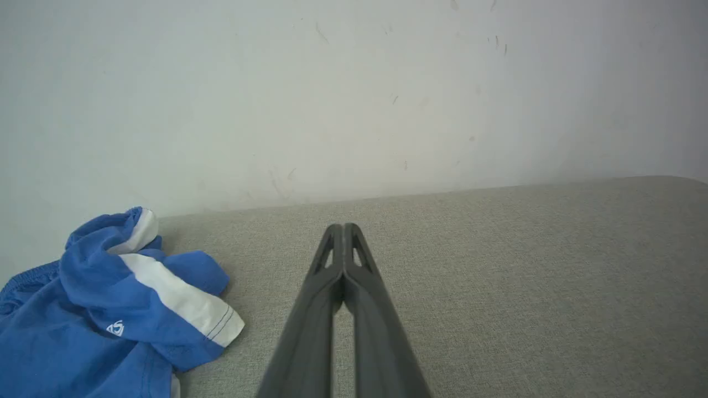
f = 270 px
Operator: Give the depth of the garment at (x=82, y=320) relative to the camera.
Robot: 0.214 m
Operator: Give the depth of the spot at (x=115, y=46) relative to the camera.
Robot: 0.376 m
Operator: Give the depth of the spot at (x=416, y=215) relative to the camera.
Robot: 0.370 m
